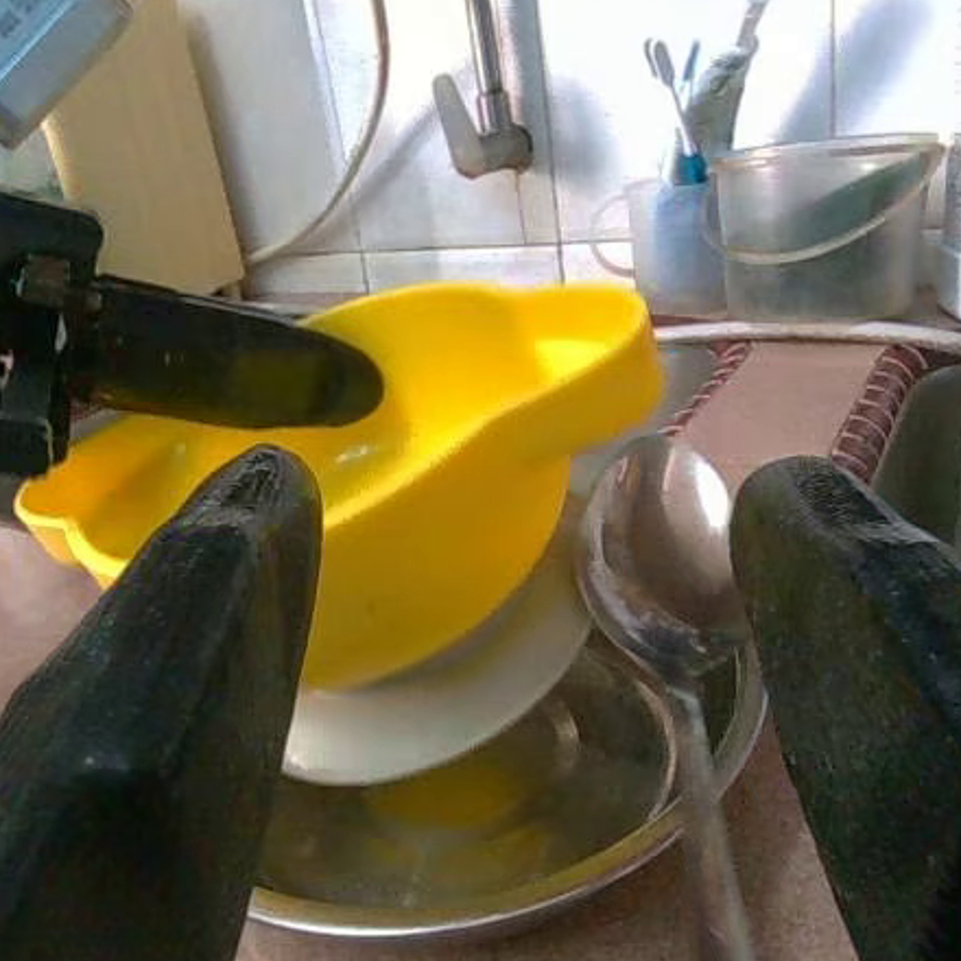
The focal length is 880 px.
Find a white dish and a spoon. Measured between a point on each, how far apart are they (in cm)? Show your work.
White dish: pixel (394, 728), depth ≈ 17.8 cm
Spoon: pixel (647, 595), depth ≈ 18.9 cm
Gap across the image ≈ 5.9 cm
Depth gap = 18.9 - 17.8 = 1.1 cm
Distance = √(gap across the image² + depth gap²) = √(5.9² + 1.1²) = 6.0 cm
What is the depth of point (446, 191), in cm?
68.4
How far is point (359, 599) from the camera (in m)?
0.15
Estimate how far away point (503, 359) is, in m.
0.22
